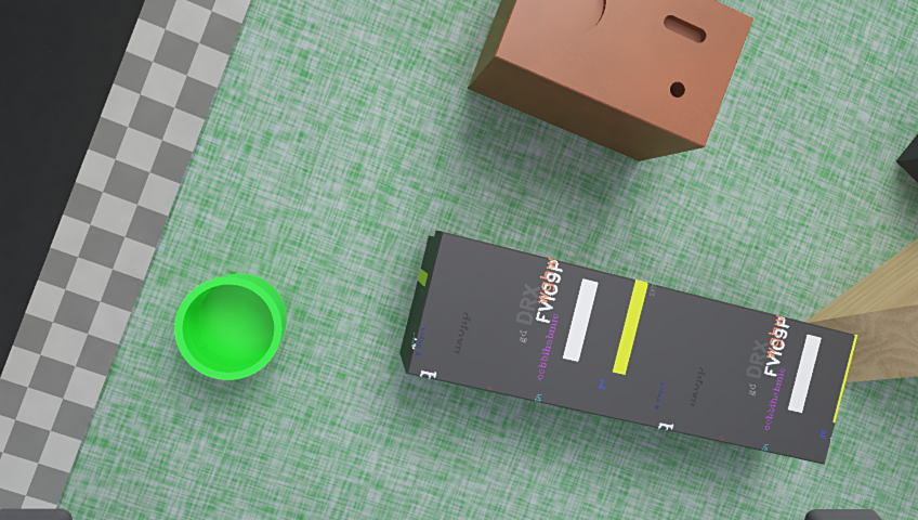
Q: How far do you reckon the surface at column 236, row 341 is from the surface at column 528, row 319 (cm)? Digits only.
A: 14.3
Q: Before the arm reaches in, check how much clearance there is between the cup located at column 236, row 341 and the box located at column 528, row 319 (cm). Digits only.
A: 5.8
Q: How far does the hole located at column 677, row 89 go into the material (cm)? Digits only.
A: 1.0
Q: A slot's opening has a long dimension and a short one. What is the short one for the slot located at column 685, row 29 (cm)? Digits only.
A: 0.6
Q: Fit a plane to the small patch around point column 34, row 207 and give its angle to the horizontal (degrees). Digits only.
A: 90
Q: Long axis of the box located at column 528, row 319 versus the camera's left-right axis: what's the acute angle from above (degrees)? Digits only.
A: 14
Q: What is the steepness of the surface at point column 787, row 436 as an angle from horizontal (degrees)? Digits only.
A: 0
